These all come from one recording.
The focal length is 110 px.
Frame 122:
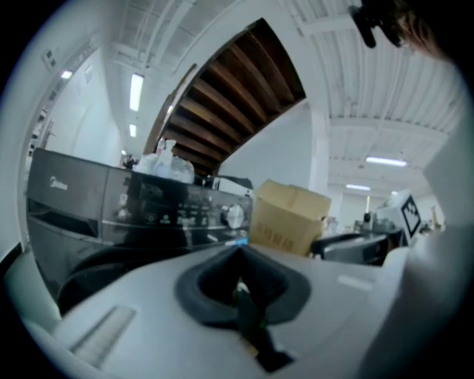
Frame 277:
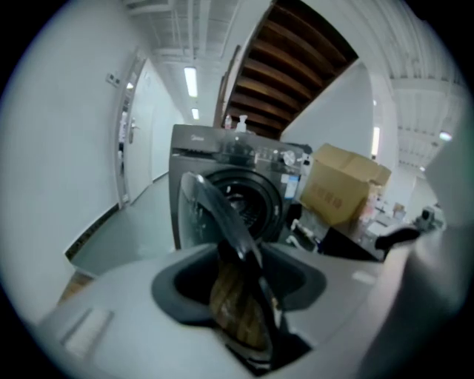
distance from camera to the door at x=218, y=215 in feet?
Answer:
About 0.3 ft.
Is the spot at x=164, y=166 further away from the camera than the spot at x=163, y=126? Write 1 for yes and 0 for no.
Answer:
1
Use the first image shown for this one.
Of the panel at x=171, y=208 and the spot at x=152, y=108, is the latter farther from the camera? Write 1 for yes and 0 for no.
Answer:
1
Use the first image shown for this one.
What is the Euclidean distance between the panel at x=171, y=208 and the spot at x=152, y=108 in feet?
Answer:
About 9.8 ft.
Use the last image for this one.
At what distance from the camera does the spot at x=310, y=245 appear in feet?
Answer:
About 3.2 ft.
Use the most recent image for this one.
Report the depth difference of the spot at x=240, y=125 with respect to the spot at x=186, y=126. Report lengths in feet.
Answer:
About 0.9 ft.
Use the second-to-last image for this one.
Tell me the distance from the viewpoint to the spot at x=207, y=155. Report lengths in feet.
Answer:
About 6.3 ft.
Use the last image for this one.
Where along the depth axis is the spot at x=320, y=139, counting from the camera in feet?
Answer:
About 4.5 ft.
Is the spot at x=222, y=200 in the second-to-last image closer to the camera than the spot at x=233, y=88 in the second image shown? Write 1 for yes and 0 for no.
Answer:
1
